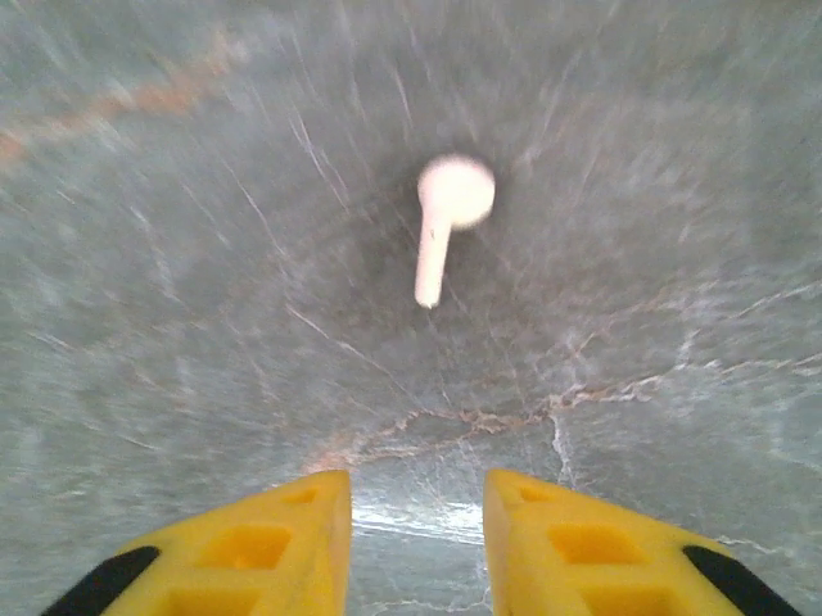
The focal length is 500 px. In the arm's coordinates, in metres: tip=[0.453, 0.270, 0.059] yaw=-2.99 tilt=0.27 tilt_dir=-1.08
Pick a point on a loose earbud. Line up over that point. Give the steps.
Loose earbud: pixel (447, 218)
Going straight down, the gripper lands at: (430, 414)
Error right in the picture ~ 0.004 m
Error up in the picture ~ 0.049 m
Picture right, in the arm's axes = (cos(yaw), sin(yaw)) = (cos(-2.99), sin(-2.99)) = (-0.989, -0.151)
Picture up, in the arm's axes = (-sin(yaw), cos(yaw)) = (0.151, -0.989)
Move = error right * picture right + error up * picture up = 0.004 * (-0.989, -0.151) + 0.049 * (0.151, -0.989) = (0.003, -0.049) m
Goal = tip + move = (0.453, 0.270) + (0.003, -0.049) = (0.456, 0.221) m
Distance to move = sqrt(0.003**2 + (-0.049)**2) = 0.049 m
Lined up before the move (within 0.02 m)? 0.049 >= 0.02, so no
